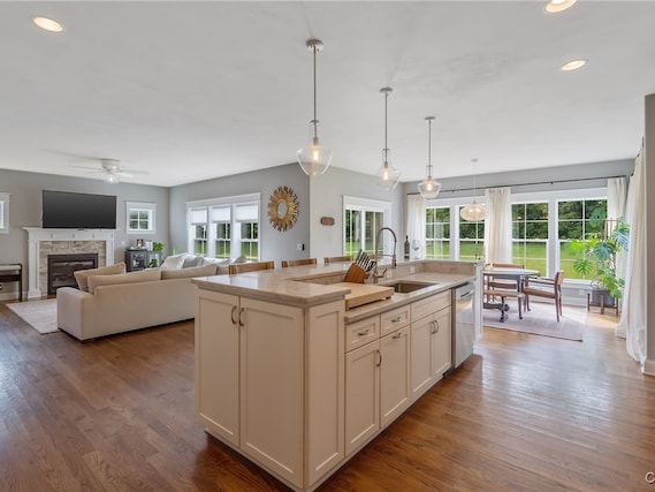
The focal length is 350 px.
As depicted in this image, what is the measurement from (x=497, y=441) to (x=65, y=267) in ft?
29.2

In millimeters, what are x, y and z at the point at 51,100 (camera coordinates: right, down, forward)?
(-2761, -1448, 3459)

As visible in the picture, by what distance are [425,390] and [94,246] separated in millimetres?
8365

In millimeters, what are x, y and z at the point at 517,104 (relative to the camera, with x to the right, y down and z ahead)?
(1947, -1452, 3612)

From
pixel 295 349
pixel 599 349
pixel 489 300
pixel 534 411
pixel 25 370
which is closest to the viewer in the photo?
pixel 295 349

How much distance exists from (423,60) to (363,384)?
240 centimetres

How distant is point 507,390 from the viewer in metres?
3.07

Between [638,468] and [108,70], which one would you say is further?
[108,70]

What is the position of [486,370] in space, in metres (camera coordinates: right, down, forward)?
(1.58, 1.24, 3.50)

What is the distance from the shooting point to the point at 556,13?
84.4 inches

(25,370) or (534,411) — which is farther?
(25,370)

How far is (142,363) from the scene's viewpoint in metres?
3.59

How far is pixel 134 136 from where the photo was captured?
15.5 feet

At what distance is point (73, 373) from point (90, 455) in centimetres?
153

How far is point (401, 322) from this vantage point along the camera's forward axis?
2.44m

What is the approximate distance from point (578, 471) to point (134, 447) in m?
2.67

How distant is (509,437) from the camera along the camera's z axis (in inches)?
92.8

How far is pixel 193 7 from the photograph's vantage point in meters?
2.08

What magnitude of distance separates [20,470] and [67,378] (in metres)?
1.38

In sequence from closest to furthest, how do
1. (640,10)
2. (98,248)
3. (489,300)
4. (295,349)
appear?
(295,349) → (640,10) → (489,300) → (98,248)

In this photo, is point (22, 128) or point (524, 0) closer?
point (524, 0)

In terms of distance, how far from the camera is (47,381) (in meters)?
3.13

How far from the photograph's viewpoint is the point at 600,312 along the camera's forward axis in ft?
19.8
